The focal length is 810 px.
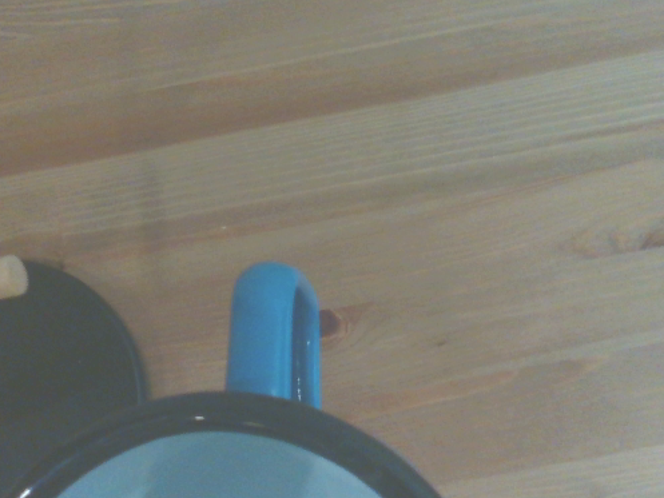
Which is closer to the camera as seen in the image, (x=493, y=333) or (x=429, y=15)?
(x=493, y=333)

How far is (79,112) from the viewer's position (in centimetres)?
43.9

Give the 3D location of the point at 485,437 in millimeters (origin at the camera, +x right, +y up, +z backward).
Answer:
(73, -90, -389)

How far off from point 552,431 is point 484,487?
0.042 meters

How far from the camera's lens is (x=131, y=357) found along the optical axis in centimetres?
38.7

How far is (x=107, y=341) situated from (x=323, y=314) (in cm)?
10.7

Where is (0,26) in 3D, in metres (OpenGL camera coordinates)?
(-0.188, 0.127, -0.455)

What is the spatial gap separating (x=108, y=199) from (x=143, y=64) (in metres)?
0.081

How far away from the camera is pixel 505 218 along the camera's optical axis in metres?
0.422

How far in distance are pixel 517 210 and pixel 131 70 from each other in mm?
223

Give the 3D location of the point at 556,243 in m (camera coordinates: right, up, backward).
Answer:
(0.113, 0.003, -0.418)

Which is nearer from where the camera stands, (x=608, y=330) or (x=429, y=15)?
(x=608, y=330)

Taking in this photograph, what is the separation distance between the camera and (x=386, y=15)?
456mm

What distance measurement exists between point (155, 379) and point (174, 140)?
12.9 cm

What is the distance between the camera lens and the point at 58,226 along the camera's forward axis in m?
0.419

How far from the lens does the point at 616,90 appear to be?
1.453 feet

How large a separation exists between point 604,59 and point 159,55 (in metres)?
0.243

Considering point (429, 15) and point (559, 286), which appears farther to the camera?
point (429, 15)

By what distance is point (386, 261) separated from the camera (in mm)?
414

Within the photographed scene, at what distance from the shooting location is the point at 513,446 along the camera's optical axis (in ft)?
1.273

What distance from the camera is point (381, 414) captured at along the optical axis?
39.2 centimetres
